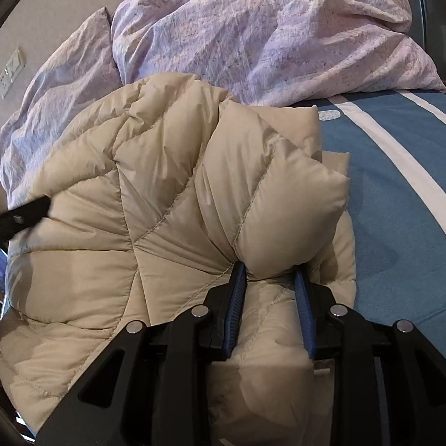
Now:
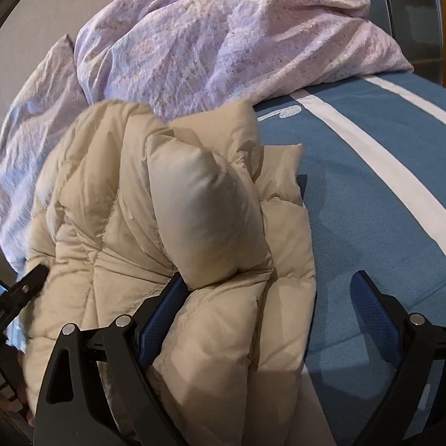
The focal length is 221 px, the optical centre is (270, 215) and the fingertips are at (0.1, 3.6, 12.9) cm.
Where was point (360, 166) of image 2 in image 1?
[398, 178]
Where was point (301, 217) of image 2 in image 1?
[349, 222]
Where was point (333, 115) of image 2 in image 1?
[372, 125]
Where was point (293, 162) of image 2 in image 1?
[344, 169]
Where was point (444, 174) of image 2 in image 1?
out of view
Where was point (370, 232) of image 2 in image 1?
[405, 240]
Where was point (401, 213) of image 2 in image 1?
[432, 226]
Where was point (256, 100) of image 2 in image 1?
[296, 98]
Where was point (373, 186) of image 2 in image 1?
[409, 197]
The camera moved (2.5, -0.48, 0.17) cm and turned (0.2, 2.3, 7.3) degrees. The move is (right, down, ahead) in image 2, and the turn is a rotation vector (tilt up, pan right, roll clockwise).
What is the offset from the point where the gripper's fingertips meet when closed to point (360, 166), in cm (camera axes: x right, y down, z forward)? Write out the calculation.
Same point in image 1: (398, 178)
Lens distortion: too large to triangulate
Estimated depth ~ 17.5 cm
Right of the camera ~ 7.7 cm
Down from the camera ~ -4.2 cm
Offset = (right, down, depth) - fingertips = (7.7, -4.2, 17.5) - (0.1, 3.6, 12.9) = (7.6, -7.8, 4.6) cm
Between the fingers? no
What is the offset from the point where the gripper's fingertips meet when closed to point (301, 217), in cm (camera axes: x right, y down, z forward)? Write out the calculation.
Same point in image 1: (349, 222)
Lens distortion: small
Corrected for the turn = (349, 222) rotated by (-0.2, -2.3, -7.3) degrees = (339, 213)
Shift in x = 339 - 301 = 38 px
Pixels from centre = 339 - 270 = 69 px
Depth = (focal length * move right - pixels from centre * move ahead) / shift = (221 * 2.5 - 69 * 0.17) / 38 = (552.5 - 11.73) / 38 = 540.77 / 38 = 14.2 cm
Right of the camera = (x - centre x) * depth / focal length = (301 - 270) * 14.2 / 221 = 2.0 cm
Down from the camera = (y - centre y) * depth / focal length = (217 - 215) * 14.2 / 221 = 0.1 cm
Offset = (right, down, depth) - fingertips = (2.0, 0.1, 14.2) - (0.1, 3.6, 12.9) = (1.9, -3.5, 1.3) cm
Between the fingers? no
